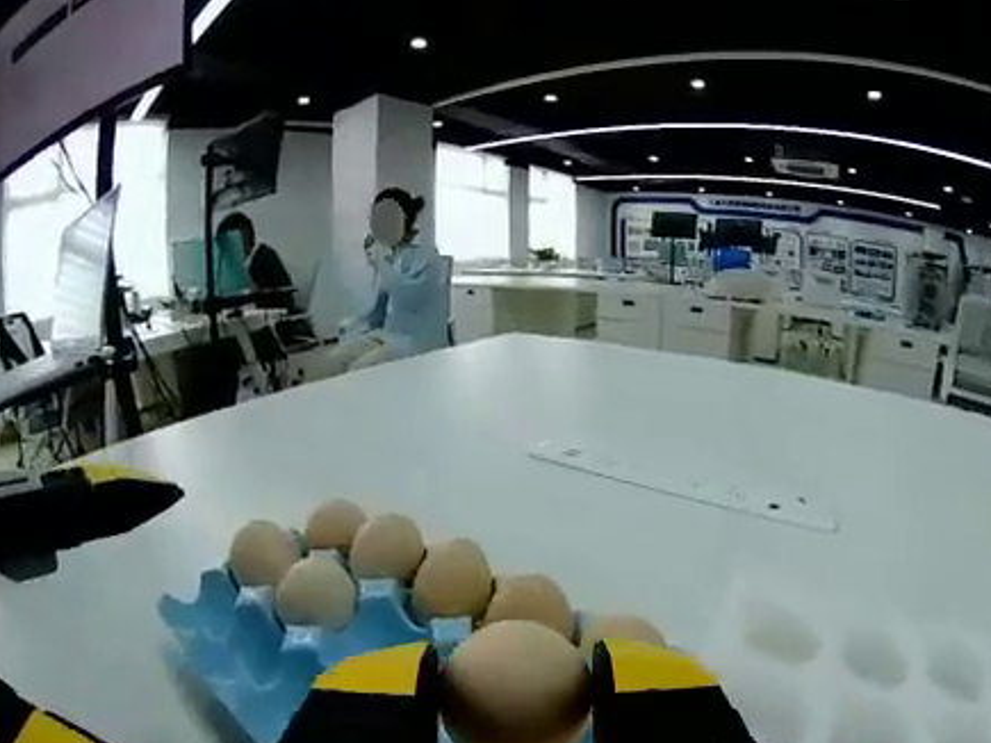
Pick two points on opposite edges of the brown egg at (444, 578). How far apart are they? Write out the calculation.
True size ≈ 3.9 cm
Endpoints: (412, 580), (492, 576)
Apparent size = √((492 - 412)² + (580 - 576)²) = 80 px
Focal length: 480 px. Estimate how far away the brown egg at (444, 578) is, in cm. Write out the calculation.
Distance from the camera = focal length × true size / apparent size = 480 × 3.9 / 80 = 23.4 cm
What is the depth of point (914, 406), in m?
0.655
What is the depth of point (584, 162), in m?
6.201
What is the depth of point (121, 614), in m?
0.217
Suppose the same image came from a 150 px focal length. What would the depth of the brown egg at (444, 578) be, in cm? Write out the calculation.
Distance from the camera = focal length × true size / apparent size = 150 × 3.9 / 80 = 7.3 cm
